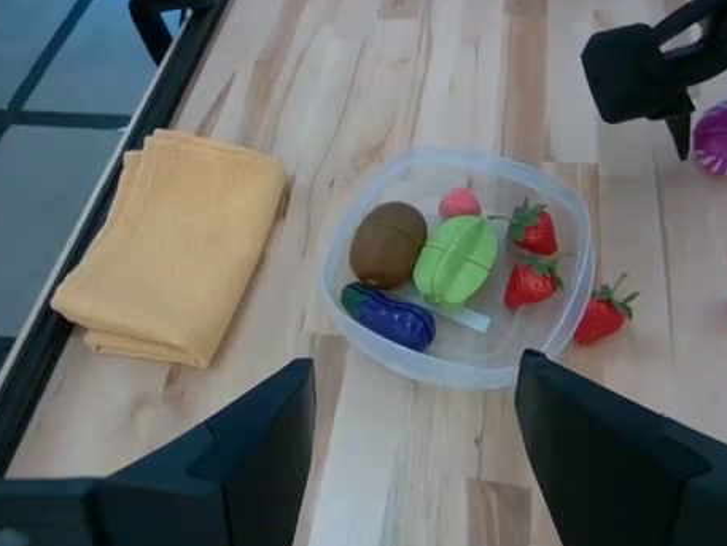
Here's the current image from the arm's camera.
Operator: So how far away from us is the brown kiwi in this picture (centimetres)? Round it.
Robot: About 35 centimeters
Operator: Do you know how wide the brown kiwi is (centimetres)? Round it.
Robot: About 5 centimeters
